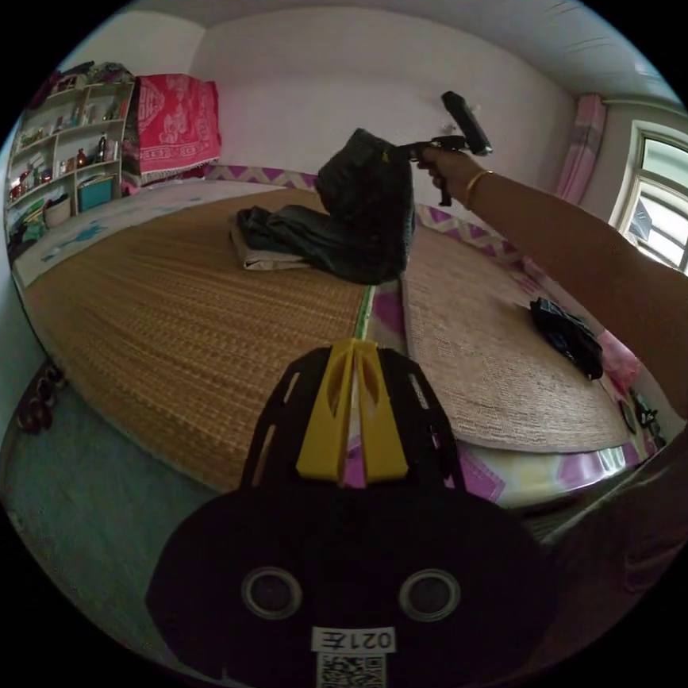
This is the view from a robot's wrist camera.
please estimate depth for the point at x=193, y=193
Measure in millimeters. 1033 millimeters
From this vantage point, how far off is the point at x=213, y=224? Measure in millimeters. 638 millimeters
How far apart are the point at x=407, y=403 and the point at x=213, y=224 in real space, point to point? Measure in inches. 33.5 inches
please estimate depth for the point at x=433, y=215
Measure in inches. 64.6 inches
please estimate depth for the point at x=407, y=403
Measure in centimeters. 8.2 centimeters
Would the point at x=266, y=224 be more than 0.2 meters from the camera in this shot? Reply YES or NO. YES
